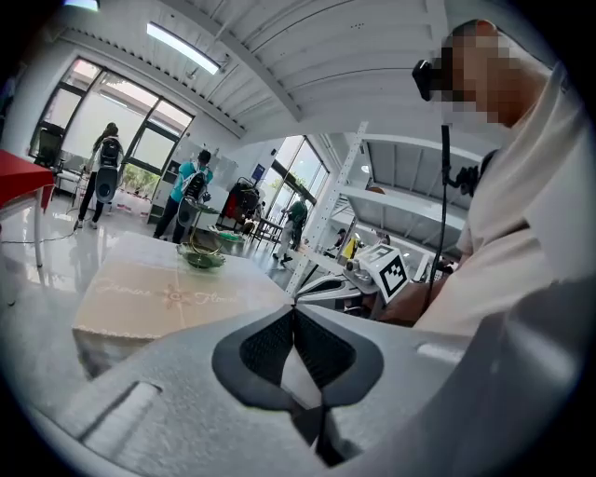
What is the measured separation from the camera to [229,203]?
321.1 cm

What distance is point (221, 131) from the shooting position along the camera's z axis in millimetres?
2626

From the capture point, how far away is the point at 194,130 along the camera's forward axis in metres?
2.20

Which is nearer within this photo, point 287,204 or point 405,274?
point 405,274

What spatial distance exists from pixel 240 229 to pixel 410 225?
151.23 inches

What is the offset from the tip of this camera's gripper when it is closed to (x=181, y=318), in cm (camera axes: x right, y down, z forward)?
(-31.4, 16.5, 17.4)

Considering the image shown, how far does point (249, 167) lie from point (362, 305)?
4.12 m

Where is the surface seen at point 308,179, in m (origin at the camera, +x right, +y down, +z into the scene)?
(0.553, -2.450, 5.758)

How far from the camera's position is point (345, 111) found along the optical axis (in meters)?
1.39

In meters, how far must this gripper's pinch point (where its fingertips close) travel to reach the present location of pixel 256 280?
0.69

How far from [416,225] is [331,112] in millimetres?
1827

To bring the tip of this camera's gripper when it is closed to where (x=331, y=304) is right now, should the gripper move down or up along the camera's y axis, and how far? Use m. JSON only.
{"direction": "down", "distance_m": 0.053}

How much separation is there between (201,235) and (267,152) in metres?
2.93

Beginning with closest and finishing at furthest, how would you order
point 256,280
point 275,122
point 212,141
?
point 256,280 < point 275,122 < point 212,141

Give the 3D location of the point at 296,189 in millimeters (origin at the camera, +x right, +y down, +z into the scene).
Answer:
(33, -1854, 5386)

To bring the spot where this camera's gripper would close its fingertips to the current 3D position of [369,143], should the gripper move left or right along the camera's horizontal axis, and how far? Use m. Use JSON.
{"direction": "right", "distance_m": 0.503}

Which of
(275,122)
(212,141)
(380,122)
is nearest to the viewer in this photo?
(380,122)

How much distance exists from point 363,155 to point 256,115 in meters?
4.52

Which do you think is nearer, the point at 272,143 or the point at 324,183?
the point at 272,143

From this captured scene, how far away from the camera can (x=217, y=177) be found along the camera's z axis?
2758 millimetres

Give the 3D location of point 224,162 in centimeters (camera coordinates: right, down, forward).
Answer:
(-156.8, -164.4, 272.7)

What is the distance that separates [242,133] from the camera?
2.92 m

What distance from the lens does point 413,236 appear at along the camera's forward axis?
0.91m

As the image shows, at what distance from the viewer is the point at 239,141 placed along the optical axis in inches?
119.94

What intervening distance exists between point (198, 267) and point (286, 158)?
490.2 cm

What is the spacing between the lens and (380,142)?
0.72 metres

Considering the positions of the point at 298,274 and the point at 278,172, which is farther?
the point at 278,172
